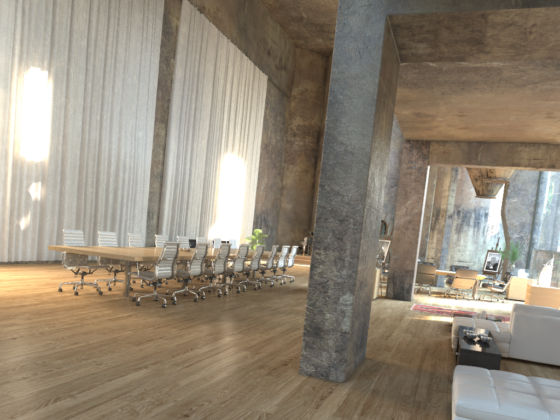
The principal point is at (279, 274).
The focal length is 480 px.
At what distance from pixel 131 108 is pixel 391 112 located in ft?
35.8

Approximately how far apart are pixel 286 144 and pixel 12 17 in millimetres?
17879

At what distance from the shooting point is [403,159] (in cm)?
1156

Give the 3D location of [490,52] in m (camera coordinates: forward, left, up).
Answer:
(4.68, -2.05, 2.17)

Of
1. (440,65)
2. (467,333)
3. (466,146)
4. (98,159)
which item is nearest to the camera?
(467,333)

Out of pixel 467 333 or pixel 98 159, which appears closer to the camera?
pixel 467 333

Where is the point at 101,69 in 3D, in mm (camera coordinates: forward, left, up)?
(12609, 4670, 5385)

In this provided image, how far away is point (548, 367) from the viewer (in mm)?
5916

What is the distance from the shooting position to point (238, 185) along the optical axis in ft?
69.7

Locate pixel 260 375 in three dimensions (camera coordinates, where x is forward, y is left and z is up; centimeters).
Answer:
(438, 18, -92)

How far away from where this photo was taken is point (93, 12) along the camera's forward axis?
1206cm

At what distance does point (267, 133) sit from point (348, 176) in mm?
20767

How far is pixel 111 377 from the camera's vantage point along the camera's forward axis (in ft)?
12.8

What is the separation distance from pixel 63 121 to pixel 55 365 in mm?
9514

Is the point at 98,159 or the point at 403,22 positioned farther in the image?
the point at 98,159

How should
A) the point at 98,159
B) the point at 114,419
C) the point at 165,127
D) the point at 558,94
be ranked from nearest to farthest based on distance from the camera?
the point at 114,419, the point at 558,94, the point at 98,159, the point at 165,127

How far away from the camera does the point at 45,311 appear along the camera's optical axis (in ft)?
20.3

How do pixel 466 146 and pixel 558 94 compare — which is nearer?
pixel 558 94

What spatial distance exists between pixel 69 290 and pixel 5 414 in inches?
216

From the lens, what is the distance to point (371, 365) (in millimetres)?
5171

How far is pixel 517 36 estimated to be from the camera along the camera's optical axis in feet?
14.1

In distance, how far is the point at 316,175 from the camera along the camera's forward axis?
27.4 m

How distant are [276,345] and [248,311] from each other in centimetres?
227
